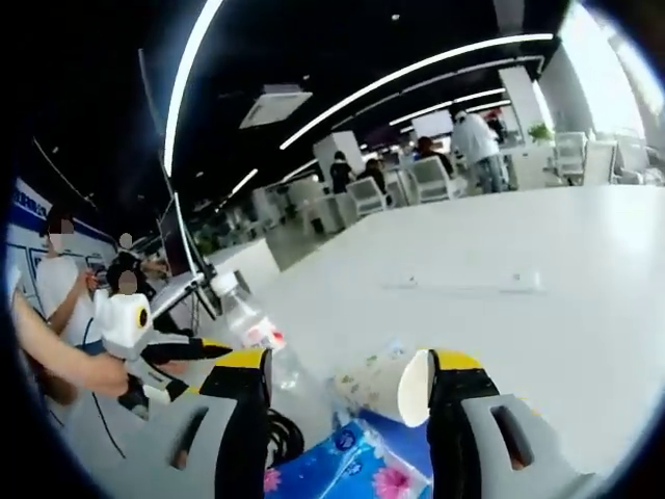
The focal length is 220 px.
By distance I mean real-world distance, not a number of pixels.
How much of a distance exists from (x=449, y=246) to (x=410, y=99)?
5500 mm

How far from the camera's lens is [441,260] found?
432 millimetres

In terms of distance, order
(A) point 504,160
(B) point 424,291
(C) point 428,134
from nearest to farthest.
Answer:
(B) point 424,291 < (A) point 504,160 < (C) point 428,134

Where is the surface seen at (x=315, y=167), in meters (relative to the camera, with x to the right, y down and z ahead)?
(-0.802, -2.301, 5.543)

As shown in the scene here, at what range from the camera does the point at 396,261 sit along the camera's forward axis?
1.680 ft

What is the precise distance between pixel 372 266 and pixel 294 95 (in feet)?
10.287

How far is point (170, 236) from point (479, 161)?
111.15 inches

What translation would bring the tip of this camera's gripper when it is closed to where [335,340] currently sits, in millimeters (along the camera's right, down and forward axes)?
(-28, 83, 204)

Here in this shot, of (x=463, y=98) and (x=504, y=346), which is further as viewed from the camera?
(x=463, y=98)

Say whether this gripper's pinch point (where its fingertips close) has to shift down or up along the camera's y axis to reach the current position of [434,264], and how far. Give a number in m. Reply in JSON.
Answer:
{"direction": "up", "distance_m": 0.033}

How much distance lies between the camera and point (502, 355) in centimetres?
18.0

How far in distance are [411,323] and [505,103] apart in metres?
6.164

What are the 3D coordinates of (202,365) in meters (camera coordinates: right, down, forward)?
(-0.321, 0.250, 0.368)

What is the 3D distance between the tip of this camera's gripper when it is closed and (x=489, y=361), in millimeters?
169

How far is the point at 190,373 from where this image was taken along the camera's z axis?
1.137 feet

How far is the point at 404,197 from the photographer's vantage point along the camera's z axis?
11.745 feet

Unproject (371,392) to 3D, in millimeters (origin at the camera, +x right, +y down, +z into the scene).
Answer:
(20, 106, 144)

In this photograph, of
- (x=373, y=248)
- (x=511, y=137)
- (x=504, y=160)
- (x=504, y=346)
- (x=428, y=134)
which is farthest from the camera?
(x=511, y=137)

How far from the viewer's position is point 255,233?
4.899m

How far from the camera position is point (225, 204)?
4583 mm

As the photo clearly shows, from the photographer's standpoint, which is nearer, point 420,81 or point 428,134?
point 428,134

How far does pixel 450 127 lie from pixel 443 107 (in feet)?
7.851

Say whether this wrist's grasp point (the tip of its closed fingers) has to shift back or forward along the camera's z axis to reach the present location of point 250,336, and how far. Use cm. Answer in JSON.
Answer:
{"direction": "forward", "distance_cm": 9.8}

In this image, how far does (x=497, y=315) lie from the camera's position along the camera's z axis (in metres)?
0.234

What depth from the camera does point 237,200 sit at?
15.546ft

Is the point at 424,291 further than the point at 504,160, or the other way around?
the point at 504,160

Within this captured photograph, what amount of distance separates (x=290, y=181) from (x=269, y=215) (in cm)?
106.3
